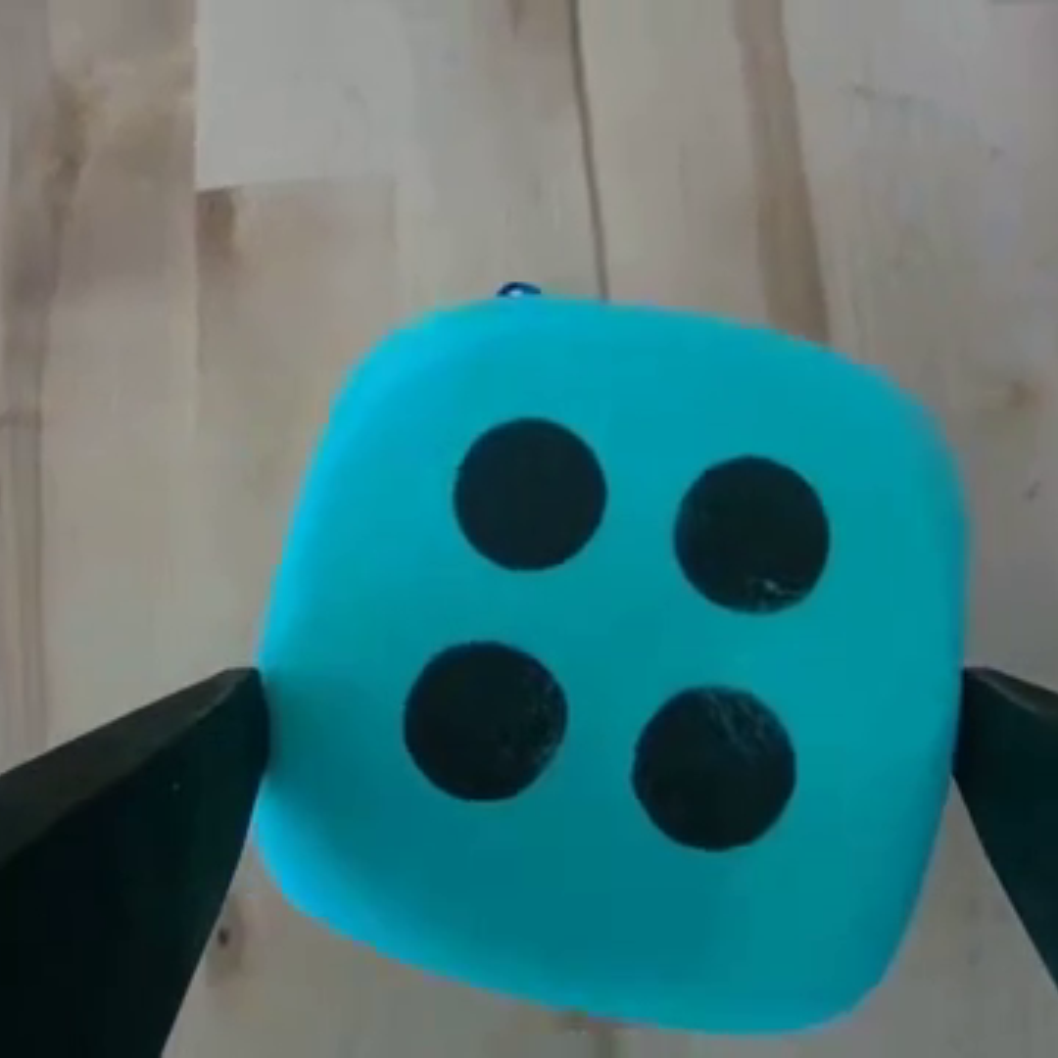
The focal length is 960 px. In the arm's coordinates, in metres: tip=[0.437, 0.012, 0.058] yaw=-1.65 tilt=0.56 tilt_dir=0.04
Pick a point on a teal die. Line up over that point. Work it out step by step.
Teal die: at (612, 659)
Going straight down, the gripper lands at: (613, 703)
Offset right in the picture ≈ 0.000 m
Offset up in the picture ≈ 0.005 m
Picture right, in the arm's axes = (cos(yaw), sin(yaw)) = (cos(-1.65), sin(-1.65)) = (-0.079, -0.997)
Picture up, in the arm's axes = (-sin(yaw), cos(yaw)) = (0.997, -0.079)
Move = offset right × picture right + offset up × picture up = 0.000 × (-0.079, -0.997) + 0.005 × (0.997, -0.079) = (0.005, 0.000) m
Target = tip + move = (0.437, 0.012) + (0.005, 0.000) = (0.442, 0.012) m
Length of the move = √(0.005² + 0.000²) = 0.005 m
Lined up before moving (within 0.02 m)? 0.005 < 0.02, so yes
